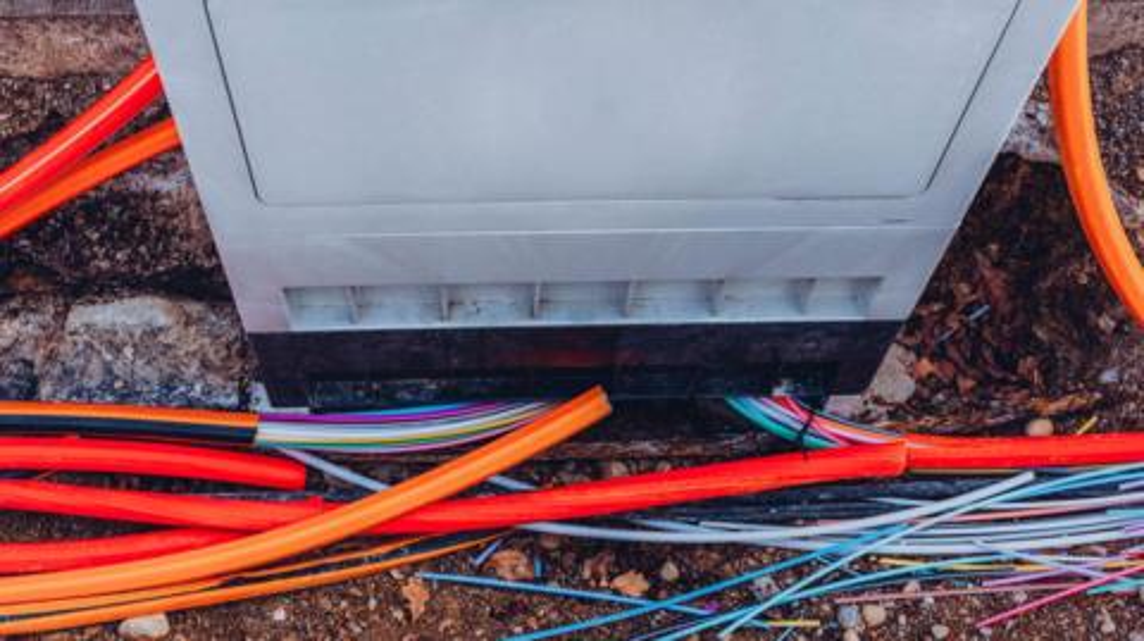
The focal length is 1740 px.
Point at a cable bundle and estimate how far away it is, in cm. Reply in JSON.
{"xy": [396, 427], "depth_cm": 195.5}
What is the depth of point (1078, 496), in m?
2.037
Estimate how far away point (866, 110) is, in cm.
163.1
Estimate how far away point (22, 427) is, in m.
1.928
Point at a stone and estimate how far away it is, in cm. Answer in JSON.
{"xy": [148, 353], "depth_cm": 204.3}
